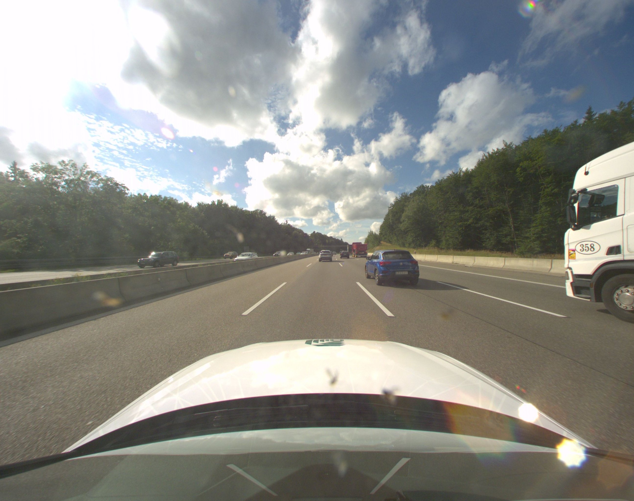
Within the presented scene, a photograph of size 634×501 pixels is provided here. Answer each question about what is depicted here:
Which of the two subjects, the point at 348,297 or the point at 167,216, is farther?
the point at 167,216

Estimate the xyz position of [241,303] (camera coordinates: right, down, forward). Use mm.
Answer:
(-2424, 1635, 7160)

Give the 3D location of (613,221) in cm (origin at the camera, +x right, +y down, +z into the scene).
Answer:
(612, -56, 496)

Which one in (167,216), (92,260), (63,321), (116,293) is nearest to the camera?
(63,321)

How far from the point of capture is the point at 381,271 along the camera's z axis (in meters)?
9.49

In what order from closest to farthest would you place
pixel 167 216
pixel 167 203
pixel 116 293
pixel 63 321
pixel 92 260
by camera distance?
pixel 63 321 → pixel 116 293 → pixel 92 260 → pixel 167 216 → pixel 167 203

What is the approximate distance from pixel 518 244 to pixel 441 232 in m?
23.9

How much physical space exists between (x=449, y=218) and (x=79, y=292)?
67.7 meters

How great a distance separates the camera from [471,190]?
5280 cm

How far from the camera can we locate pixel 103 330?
4.81 meters

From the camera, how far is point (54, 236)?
3484cm

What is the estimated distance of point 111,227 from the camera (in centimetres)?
3963

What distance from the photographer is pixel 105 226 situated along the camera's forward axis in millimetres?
37101

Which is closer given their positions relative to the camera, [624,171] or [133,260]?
[624,171]

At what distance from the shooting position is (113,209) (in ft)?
128

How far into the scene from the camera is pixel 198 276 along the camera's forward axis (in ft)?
39.0

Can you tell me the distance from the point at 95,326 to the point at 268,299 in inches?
159

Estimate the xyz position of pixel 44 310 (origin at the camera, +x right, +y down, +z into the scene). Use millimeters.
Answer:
(-6281, 1366, 5384)

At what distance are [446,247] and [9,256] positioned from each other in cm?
7183

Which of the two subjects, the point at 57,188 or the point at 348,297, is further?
the point at 57,188

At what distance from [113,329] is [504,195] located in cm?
6079

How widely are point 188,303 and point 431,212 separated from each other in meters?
78.5

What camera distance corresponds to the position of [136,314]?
5988 millimetres
